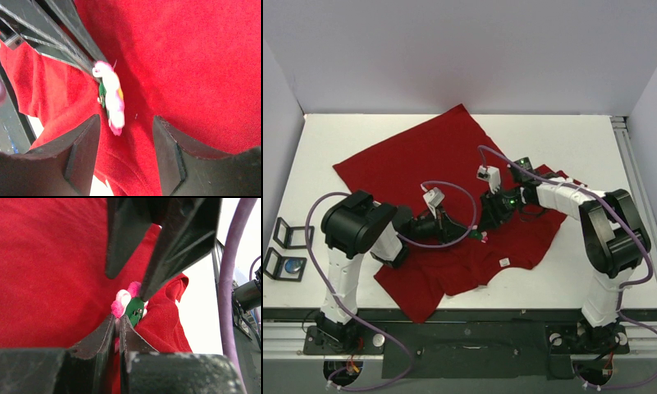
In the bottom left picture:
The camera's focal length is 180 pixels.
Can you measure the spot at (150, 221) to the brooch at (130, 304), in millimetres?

97 millimetres.

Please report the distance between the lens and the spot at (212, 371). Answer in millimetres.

31 millimetres.

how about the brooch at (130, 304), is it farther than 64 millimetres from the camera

Yes.

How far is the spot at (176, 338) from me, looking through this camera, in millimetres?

219 millimetres.

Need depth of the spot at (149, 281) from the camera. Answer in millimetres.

143 millimetres.

